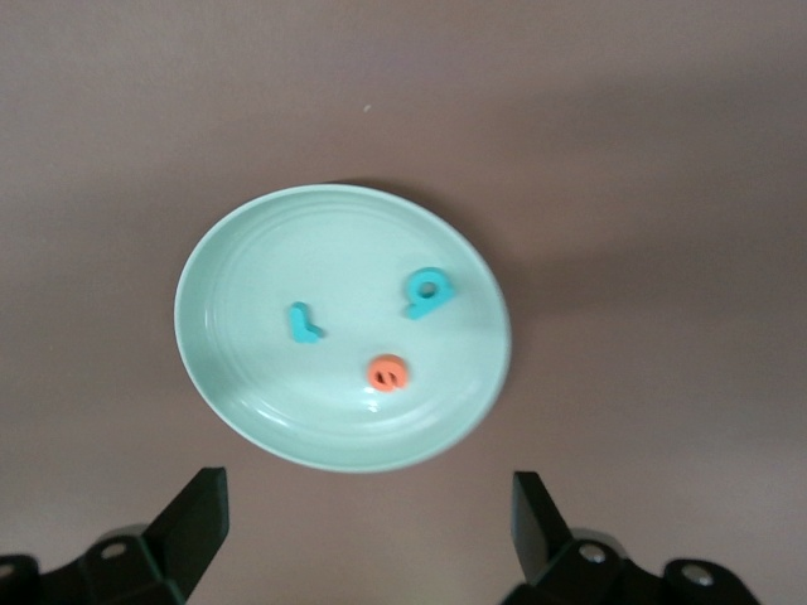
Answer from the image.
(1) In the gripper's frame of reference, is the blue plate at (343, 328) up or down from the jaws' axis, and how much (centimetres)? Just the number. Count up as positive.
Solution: 2.7
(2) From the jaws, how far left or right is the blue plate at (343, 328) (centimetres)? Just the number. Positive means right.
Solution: -2.8
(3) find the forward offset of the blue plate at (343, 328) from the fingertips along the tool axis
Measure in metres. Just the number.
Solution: 0.151
